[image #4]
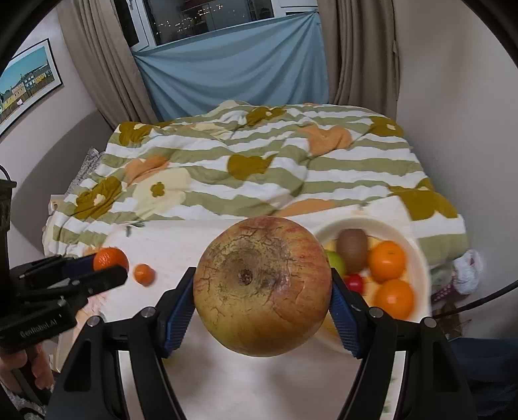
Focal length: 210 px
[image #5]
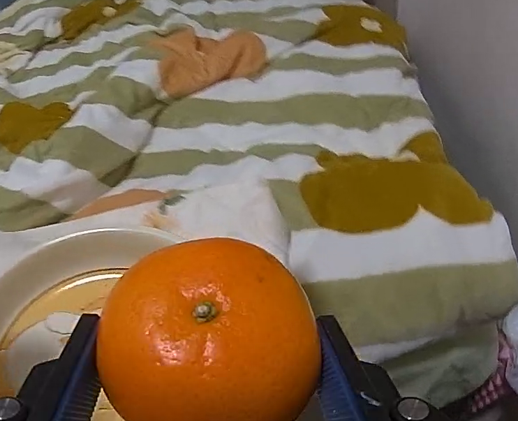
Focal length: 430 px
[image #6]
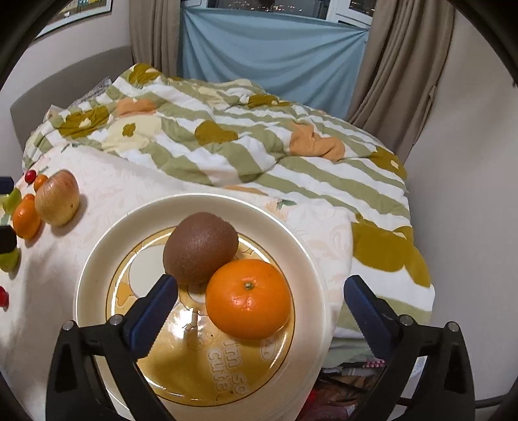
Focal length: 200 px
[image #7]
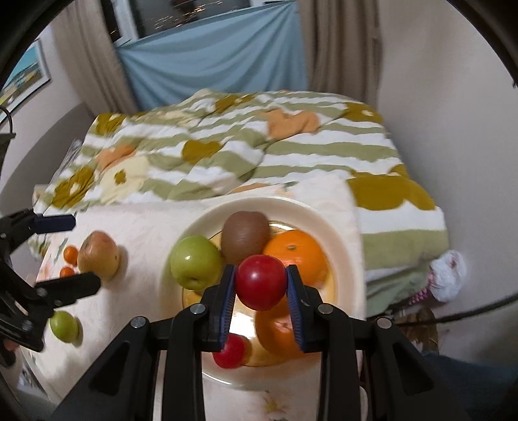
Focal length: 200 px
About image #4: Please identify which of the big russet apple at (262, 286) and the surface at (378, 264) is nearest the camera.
The big russet apple at (262, 286)
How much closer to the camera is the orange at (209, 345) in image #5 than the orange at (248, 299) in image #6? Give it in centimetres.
2.2 centimeters
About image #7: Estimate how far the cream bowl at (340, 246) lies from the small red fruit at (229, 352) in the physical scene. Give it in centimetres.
14.1 centimeters
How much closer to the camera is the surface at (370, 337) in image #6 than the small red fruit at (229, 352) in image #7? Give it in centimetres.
6.8 centimeters
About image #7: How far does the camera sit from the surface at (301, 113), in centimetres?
70.6 centimeters
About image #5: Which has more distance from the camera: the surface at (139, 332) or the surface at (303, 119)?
The surface at (303, 119)
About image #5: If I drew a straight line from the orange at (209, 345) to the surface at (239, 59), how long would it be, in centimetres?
76.7 centimeters
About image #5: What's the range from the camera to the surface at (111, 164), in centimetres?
60.4 centimeters
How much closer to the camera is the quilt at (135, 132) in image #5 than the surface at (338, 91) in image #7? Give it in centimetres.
32.5 centimeters
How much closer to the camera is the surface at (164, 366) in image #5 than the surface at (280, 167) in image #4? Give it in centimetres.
55.1 centimeters
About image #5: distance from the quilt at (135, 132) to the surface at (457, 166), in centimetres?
70.0 centimeters
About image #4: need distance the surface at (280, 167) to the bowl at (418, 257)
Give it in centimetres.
49.3 centimeters
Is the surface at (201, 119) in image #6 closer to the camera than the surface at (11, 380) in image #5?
No
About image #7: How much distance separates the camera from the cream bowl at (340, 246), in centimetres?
18.3 centimeters
